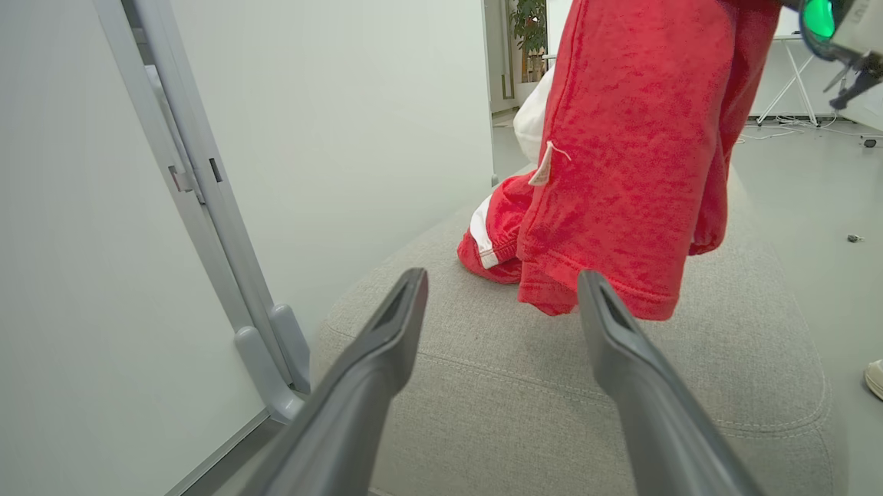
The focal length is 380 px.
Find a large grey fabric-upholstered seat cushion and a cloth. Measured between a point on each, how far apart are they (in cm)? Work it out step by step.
Large grey fabric-upholstered seat cushion: at (502, 458), depth ≈ 32.9 cm
Cloth: at (615, 210), depth ≈ 20.7 cm
Gap in the image plane ≈ 20.9 cm
Depth gap = 32.9 - 20.7 = 12.2 cm
Total distance = √(gap in the image plane² + depth gap²) = √(20.9² + 12.2²) = 24.2 cm
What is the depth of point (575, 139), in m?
0.21
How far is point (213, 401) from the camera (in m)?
0.56
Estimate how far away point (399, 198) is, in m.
0.92
